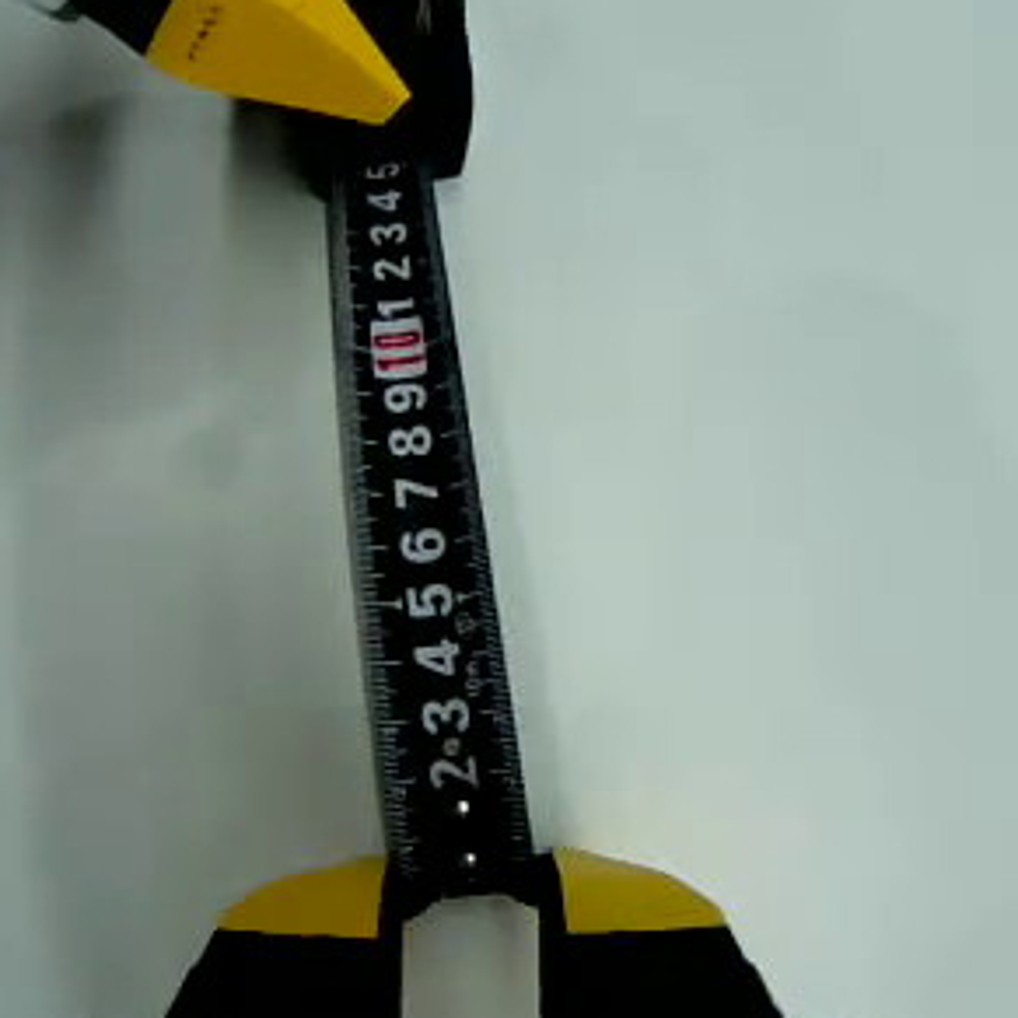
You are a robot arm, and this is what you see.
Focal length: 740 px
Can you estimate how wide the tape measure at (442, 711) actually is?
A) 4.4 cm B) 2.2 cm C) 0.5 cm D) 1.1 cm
B
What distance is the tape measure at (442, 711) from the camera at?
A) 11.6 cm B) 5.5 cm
A
